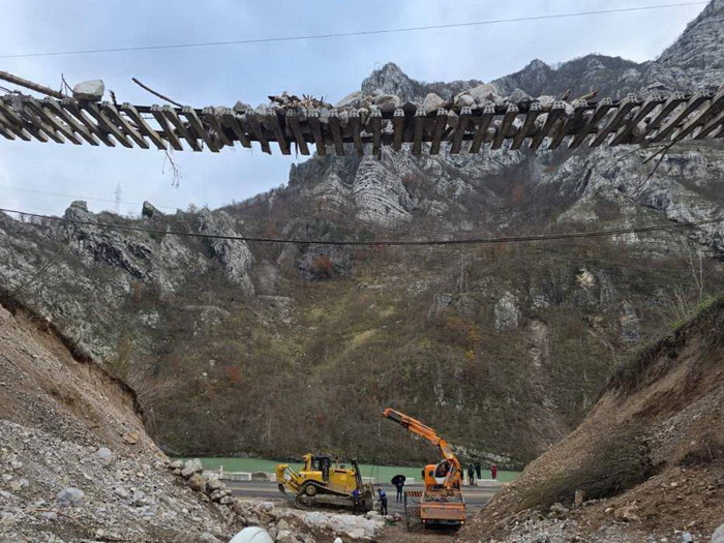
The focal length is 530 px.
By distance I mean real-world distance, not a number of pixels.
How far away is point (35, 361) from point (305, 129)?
6812 millimetres

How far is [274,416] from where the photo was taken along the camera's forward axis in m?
45.8

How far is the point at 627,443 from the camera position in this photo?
912 centimetres

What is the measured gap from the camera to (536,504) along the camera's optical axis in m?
8.71

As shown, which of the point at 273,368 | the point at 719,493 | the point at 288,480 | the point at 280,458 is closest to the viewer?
the point at 719,493

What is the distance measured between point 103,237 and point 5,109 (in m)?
60.5

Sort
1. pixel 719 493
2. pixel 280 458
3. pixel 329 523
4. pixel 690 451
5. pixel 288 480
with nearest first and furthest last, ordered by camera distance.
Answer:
pixel 719 493, pixel 690 451, pixel 329 523, pixel 288 480, pixel 280 458

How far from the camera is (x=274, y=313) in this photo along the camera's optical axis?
70.2 m

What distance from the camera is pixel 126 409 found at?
1283 centimetres

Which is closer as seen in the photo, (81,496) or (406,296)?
(81,496)

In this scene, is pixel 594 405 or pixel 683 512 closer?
pixel 683 512

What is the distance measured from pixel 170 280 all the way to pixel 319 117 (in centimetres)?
6435

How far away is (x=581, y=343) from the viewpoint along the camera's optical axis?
172 ft

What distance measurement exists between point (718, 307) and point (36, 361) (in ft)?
42.5

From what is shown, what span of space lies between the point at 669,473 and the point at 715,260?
197 feet

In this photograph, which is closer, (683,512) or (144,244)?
(683,512)

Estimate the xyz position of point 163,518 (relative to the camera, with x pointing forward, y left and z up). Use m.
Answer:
(6.78, 2.55, -3.18)

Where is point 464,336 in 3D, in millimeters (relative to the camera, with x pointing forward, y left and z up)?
(54094, -10569, -6692)

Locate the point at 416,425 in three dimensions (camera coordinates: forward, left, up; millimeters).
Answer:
(18062, -1862, -5285)

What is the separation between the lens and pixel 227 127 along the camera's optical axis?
6.04m

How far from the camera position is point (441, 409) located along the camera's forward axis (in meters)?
45.4

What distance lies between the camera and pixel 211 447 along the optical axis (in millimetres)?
41656

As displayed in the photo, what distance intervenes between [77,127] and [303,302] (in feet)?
228
